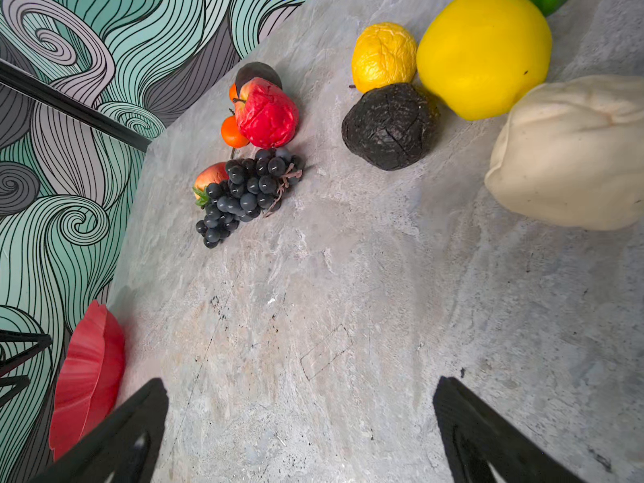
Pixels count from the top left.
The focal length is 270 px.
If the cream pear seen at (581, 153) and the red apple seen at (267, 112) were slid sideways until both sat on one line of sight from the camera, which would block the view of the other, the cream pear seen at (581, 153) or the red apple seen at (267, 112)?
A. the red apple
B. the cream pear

B

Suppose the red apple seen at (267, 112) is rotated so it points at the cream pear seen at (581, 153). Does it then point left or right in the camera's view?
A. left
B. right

B

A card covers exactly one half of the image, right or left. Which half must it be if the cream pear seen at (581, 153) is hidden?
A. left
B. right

B

